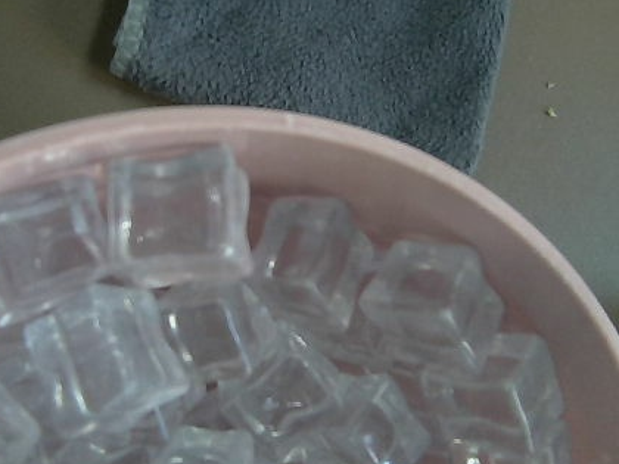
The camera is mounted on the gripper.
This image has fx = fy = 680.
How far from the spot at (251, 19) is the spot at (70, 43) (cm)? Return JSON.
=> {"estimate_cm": 5.4}
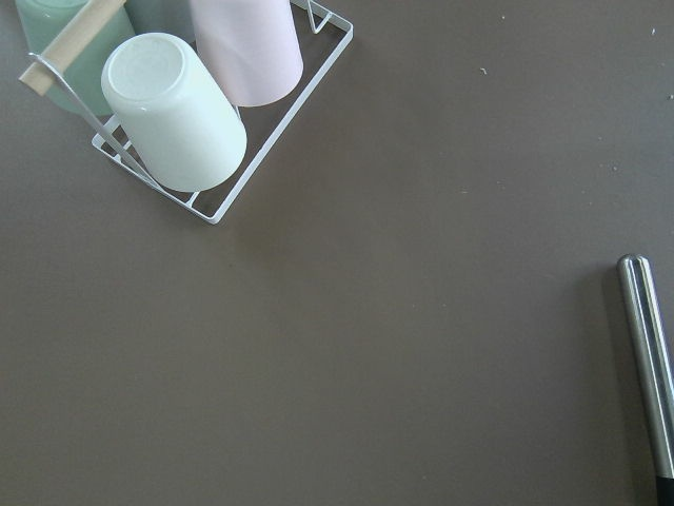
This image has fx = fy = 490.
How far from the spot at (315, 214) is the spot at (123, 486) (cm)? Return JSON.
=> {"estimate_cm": 26.4}
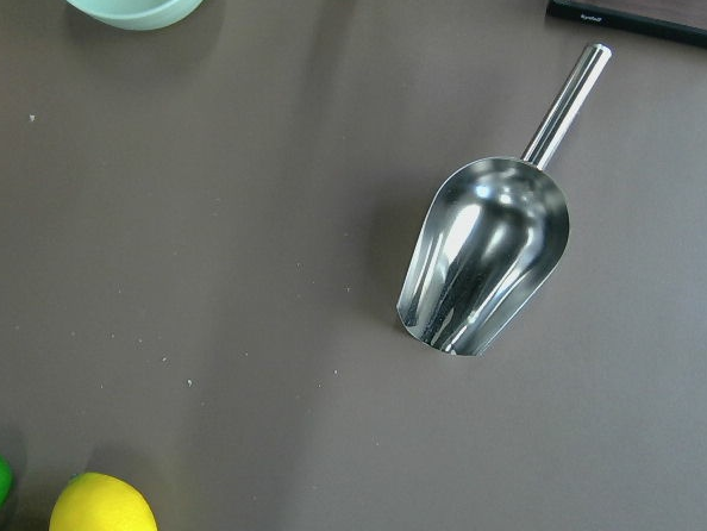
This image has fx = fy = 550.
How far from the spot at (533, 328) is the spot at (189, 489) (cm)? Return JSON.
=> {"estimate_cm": 29.0}
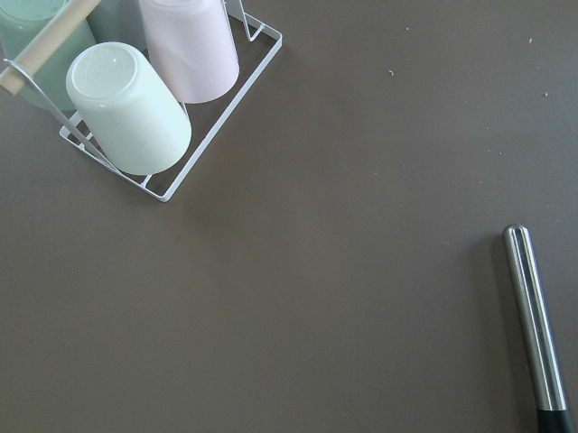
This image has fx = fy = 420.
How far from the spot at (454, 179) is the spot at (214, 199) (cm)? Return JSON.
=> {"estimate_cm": 25.4}
